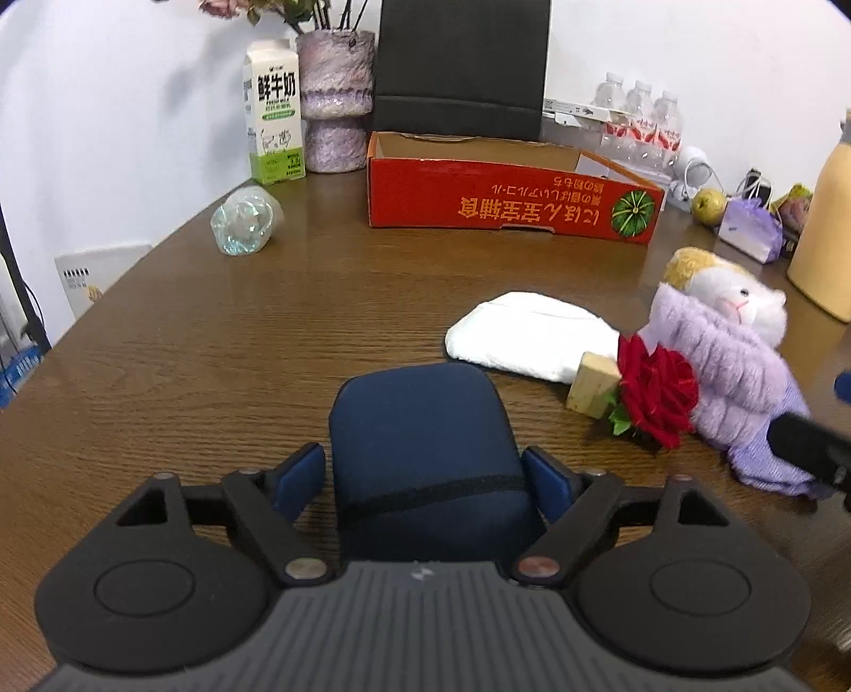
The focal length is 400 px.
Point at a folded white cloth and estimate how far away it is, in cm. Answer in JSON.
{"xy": [527, 336], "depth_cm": 21.9}
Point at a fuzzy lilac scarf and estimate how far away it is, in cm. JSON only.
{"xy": [718, 341], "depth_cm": 16.0}
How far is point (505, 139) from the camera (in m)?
0.527
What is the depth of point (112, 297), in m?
0.272
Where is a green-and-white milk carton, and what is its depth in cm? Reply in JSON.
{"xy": [274, 115], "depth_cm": 47.5}
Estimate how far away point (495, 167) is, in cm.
34.1
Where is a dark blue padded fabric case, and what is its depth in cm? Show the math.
Position in the image: (426, 458)
Edges: (334, 477), (518, 459)
Size in the image = √((518 - 334)² + (477 - 459)²) = 185 px
Actual size ≈ 6.4 cm
Depth = focal length × actual size / size in the image = 400 × 6.4 / 185 = 13.8 cm
